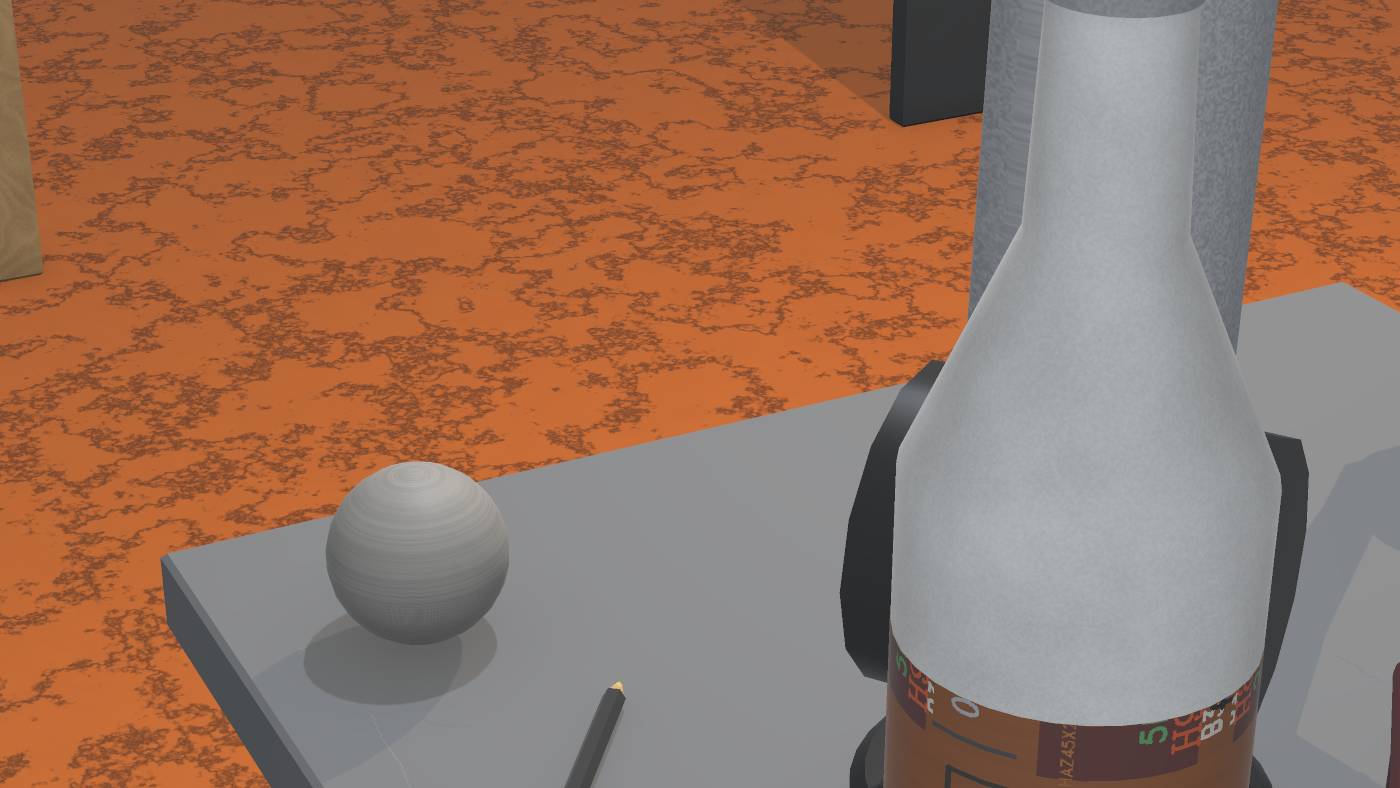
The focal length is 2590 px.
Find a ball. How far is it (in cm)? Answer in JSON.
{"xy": [417, 553], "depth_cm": 77.6}
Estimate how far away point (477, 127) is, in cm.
338.7
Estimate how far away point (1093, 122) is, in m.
0.469
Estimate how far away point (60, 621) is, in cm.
226.2
